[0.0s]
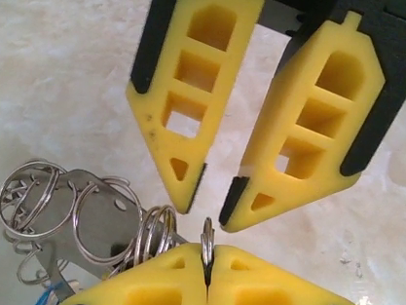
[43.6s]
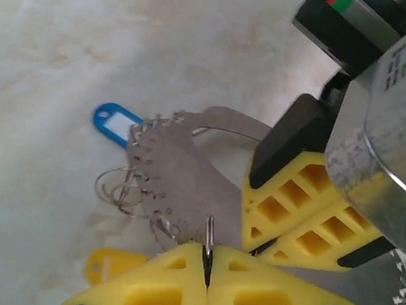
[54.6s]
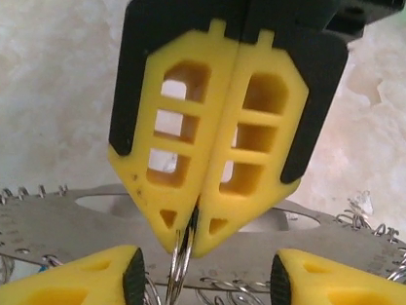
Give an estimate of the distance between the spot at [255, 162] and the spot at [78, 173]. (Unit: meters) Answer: 0.160
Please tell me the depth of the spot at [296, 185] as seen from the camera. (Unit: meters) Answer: 0.103
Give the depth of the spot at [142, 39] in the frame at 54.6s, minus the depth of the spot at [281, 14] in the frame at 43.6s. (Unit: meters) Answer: -0.235
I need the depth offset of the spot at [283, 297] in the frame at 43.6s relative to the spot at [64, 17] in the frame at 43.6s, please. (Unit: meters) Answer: -0.202
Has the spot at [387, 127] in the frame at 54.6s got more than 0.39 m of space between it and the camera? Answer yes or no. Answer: no
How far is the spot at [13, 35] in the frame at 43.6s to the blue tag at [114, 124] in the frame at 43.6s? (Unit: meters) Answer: 0.101
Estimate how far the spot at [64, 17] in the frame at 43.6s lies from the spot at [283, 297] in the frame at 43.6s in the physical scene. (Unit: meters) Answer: 0.265
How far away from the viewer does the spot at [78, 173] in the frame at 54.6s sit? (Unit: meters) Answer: 0.231
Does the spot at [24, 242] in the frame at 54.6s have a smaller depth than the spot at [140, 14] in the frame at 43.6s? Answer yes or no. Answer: yes
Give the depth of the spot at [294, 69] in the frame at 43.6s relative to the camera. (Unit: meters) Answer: 0.293
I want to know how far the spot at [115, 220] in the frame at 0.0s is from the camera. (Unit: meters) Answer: 0.119
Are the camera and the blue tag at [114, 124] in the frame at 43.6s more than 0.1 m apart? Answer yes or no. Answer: yes
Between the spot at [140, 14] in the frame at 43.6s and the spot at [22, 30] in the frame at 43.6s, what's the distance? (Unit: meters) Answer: 0.086
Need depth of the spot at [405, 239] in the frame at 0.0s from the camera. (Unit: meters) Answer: 0.261
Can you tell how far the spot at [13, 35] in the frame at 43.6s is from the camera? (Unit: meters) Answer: 0.259
